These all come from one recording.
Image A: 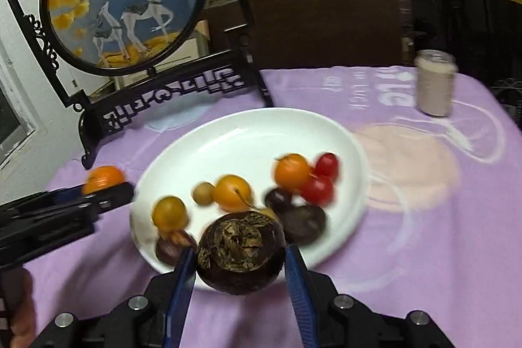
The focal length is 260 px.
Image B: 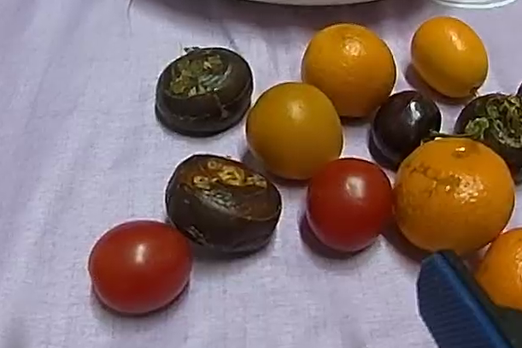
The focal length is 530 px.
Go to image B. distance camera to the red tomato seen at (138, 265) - 15.1 cm
